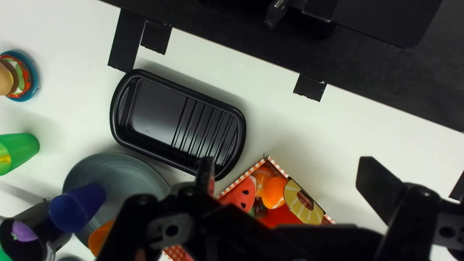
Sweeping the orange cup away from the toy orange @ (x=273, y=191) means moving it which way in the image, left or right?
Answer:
left
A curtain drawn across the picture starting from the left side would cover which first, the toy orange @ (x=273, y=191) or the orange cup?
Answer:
the orange cup
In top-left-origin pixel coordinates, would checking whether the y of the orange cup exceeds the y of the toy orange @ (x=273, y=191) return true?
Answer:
yes
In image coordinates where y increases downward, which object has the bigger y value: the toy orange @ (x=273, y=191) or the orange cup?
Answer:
the orange cup
